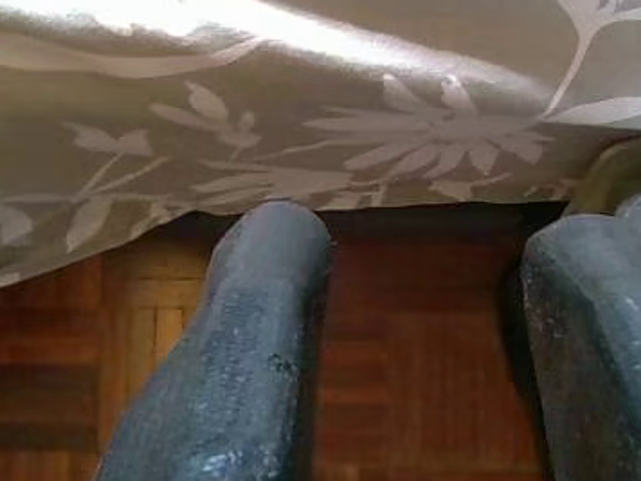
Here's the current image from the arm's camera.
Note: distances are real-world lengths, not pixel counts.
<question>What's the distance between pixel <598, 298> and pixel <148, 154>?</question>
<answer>8.9 inches.</answer>
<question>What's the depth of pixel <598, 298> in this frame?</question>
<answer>3.0 inches.</answer>
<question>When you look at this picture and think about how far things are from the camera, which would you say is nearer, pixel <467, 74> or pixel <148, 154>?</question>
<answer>Pixel <467, 74>.</answer>
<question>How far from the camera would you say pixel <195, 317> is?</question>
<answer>2.9 inches.</answer>
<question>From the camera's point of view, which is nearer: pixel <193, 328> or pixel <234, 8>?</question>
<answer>Pixel <193, 328>.</answer>
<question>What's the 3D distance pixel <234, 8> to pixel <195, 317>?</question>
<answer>5.7 inches.</answer>
